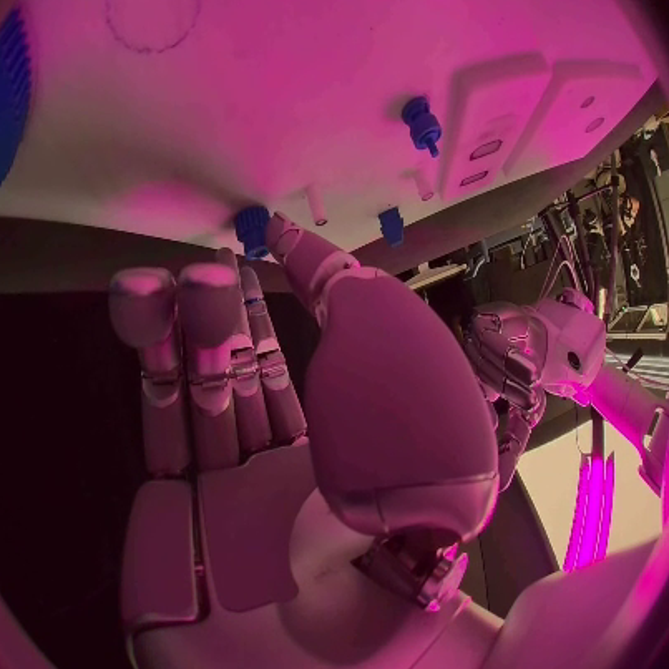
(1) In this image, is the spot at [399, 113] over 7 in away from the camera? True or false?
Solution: false
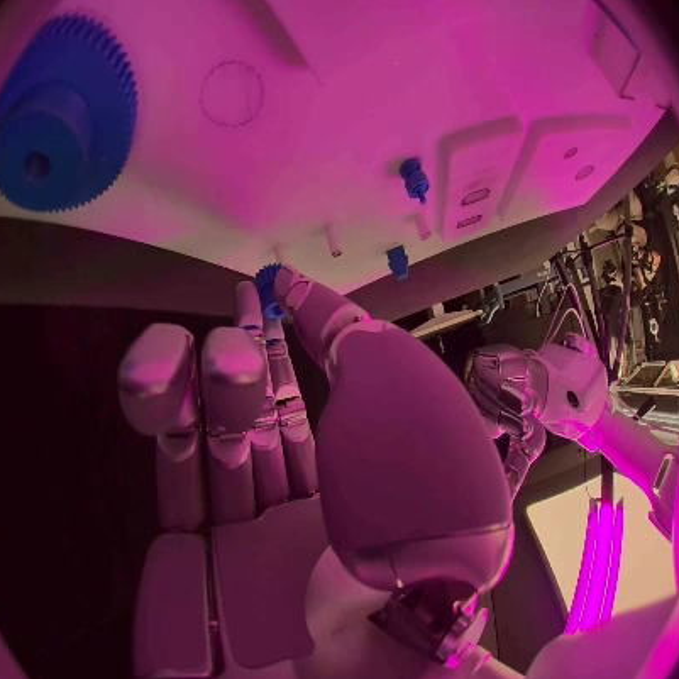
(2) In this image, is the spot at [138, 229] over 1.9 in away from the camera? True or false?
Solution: true
